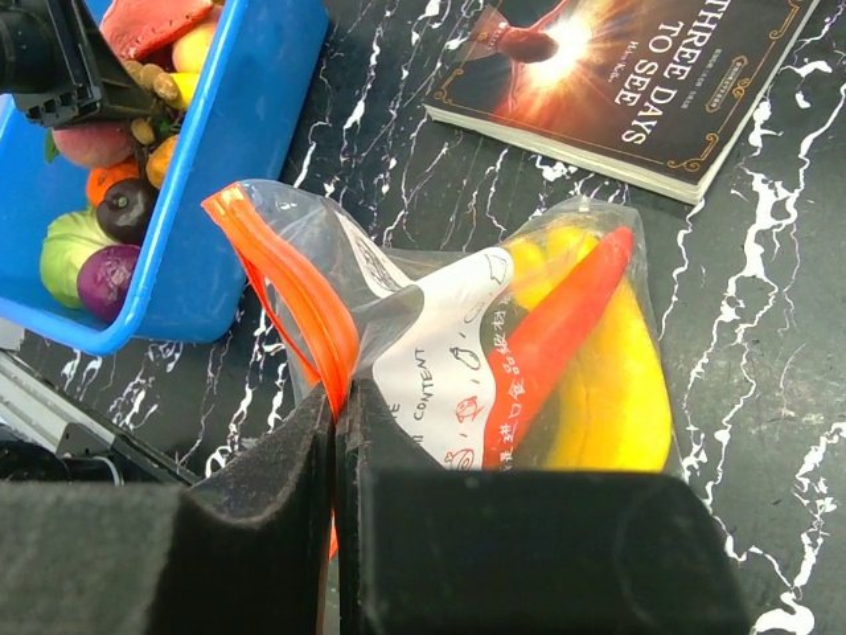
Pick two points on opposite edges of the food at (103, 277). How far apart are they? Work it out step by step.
Physical size ~ 6.4 cm
Endpoints: (92, 314), (114, 245)
Size in pixels = sqrt((114 - 92)**2 + (314 - 245)**2) = 72 px
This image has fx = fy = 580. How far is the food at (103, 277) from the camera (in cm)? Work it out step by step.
Depth = focal length * physical size / size in pixels = 580 * 6.4 / 72 = 51.6 cm
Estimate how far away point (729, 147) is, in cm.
33.8
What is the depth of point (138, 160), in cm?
53.0
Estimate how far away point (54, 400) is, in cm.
62.2
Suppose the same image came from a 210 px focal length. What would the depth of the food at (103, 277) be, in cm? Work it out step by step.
Depth = focal length * physical size / size in pixels = 210 * 6.4 / 72 = 18.7 cm
